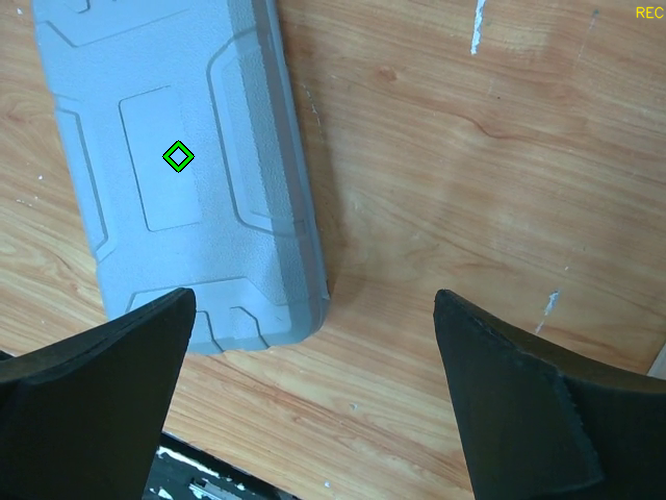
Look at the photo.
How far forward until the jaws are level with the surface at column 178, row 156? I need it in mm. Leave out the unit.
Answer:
74
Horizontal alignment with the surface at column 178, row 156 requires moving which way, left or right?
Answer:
left
